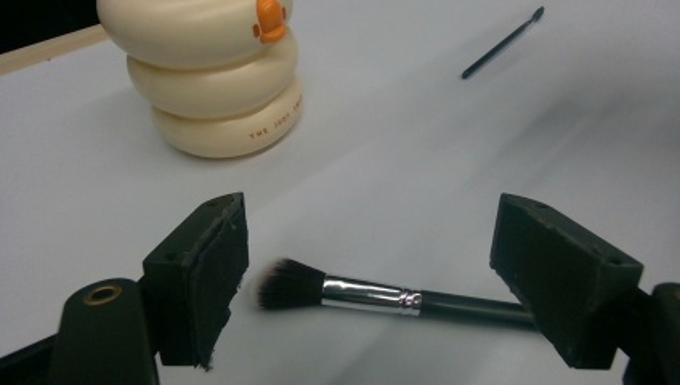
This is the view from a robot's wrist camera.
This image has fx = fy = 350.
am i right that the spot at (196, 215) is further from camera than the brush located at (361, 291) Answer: No.
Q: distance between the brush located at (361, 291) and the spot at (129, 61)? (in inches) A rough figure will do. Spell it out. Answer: Seven inches.
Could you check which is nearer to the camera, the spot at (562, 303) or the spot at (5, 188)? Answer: The spot at (562, 303).
